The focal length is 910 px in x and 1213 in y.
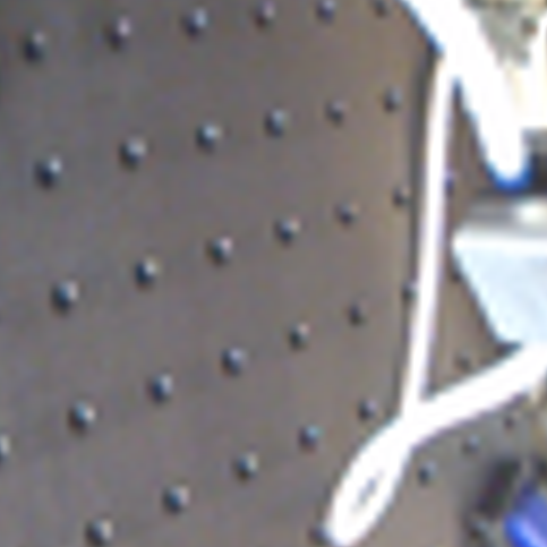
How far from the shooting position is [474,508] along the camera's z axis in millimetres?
338

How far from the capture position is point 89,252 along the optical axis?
0.240m

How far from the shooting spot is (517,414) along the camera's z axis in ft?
1.154

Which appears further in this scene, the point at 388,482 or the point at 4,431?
the point at 388,482

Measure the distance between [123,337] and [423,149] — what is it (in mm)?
125

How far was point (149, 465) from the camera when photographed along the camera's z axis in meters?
0.253

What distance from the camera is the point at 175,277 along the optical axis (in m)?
0.256

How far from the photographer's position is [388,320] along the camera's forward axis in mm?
308

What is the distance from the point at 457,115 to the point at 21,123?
16.7cm

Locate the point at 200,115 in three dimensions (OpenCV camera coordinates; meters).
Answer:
(-0.021, -0.034, 0.260)

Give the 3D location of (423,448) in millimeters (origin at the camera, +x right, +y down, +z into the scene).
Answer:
(53, 47, 320)

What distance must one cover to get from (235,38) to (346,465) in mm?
111

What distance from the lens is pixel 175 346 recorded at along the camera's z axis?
0.257 metres

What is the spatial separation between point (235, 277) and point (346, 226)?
45 mm

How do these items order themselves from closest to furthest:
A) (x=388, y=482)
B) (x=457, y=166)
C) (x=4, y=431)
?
(x=4, y=431)
(x=388, y=482)
(x=457, y=166)

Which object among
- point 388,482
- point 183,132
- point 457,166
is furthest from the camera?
point 457,166

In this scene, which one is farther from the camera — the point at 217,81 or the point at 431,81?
the point at 431,81

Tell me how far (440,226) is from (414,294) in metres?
0.022

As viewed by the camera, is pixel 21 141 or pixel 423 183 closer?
pixel 21 141

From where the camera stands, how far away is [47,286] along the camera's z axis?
233 mm

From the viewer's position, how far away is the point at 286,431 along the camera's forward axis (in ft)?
0.924

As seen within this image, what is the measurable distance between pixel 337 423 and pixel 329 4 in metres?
0.102

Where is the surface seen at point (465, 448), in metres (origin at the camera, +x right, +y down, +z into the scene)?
(0.073, 0.050, 0.339)
